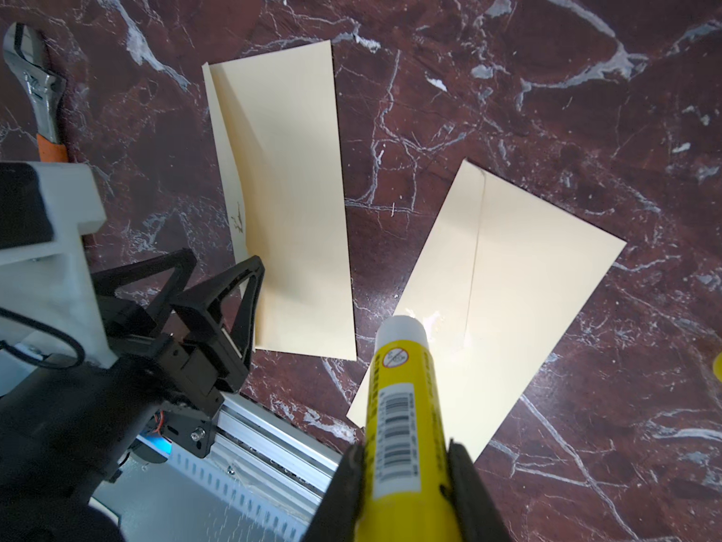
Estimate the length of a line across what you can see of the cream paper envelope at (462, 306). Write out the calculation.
True size ≈ 11.0 cm
Edge pixels: (409, 279), (551, 351)
Apparent size = √((551 - 409)² + (351 - 279)²) = 159 px
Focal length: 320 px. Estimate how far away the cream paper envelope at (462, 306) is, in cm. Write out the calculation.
Distance = focal length × true size / apparent size = 320 × 11.0 / 159 = 22.1 cm
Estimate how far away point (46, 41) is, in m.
0.28
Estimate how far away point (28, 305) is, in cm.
14.7
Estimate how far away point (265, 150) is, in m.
0.24
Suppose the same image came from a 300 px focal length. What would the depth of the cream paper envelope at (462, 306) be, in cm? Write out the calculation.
Distance = focal length × true size / apparent size = 300 × 11.0 / 159 = 20.8 cm
